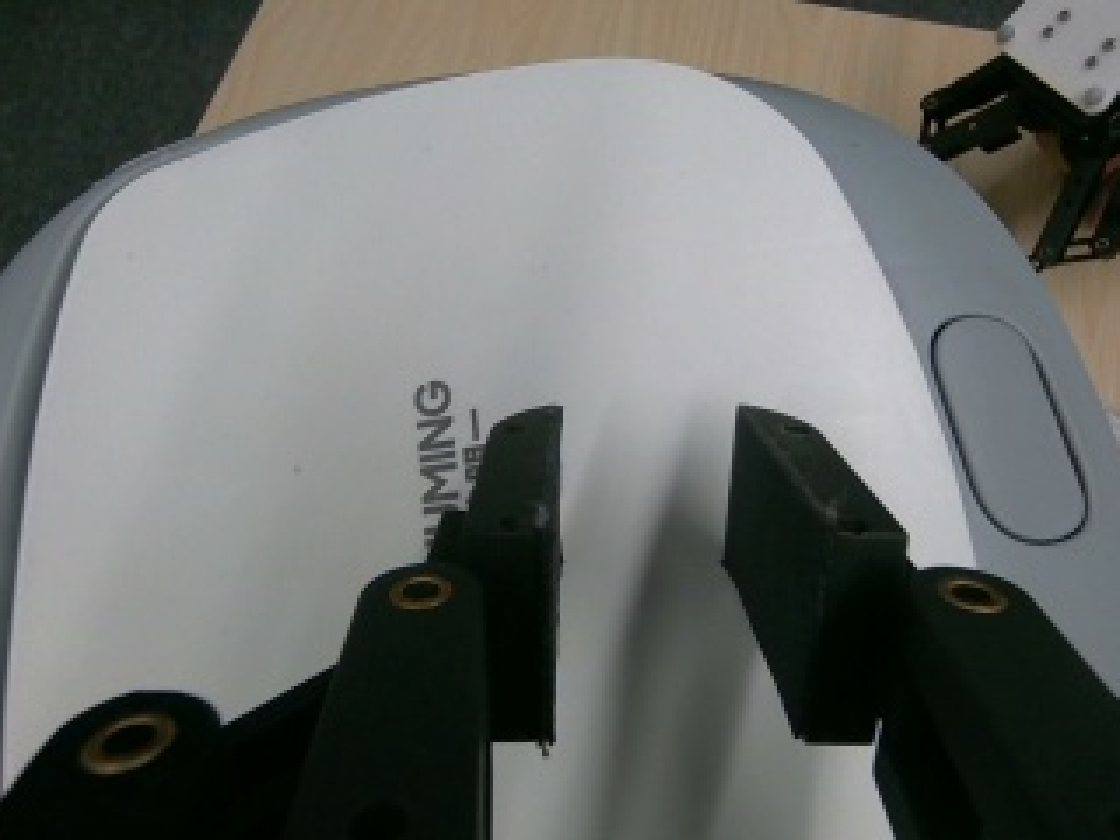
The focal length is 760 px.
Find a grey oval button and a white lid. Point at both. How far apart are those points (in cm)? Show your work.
Grey oval button: pixel (1009, 425), depth ≈ 13.0 cm
White lid: pixel (365, 316), depth ≈ 14.1 cm
Offset across the image ≈ 11.5 cm
Depth offset = 14.1 - 13.0 = 1.1 cm
Distance = √(offset across the image² + depth offset²) = √(11.5² + 1.1²) = 11.6 cm
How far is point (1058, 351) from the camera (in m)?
0.14
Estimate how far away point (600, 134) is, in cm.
15.2
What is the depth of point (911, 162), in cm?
15.2
